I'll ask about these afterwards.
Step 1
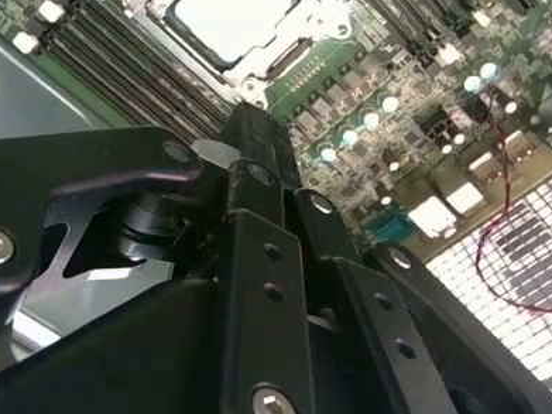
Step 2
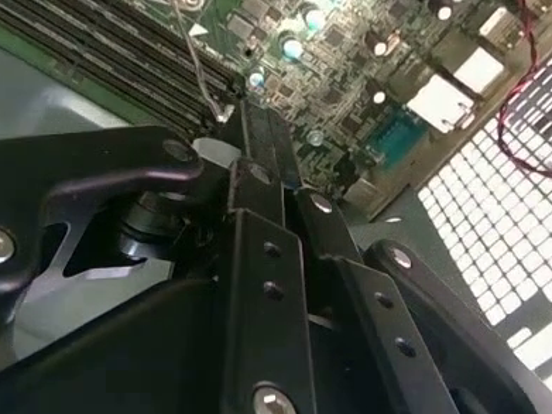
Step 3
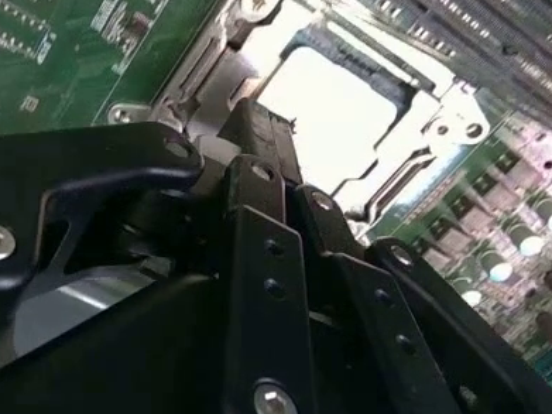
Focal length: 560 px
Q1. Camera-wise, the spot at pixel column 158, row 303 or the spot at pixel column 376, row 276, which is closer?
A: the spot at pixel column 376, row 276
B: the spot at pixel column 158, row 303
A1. B

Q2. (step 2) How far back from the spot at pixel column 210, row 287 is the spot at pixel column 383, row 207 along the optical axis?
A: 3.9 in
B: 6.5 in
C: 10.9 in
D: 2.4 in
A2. B

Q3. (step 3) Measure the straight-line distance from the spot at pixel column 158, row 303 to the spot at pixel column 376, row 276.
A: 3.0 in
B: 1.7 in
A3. B

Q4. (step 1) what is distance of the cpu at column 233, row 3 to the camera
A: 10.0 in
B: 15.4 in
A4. A

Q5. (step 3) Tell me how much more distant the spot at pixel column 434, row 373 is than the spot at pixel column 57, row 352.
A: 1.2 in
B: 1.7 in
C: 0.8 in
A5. C

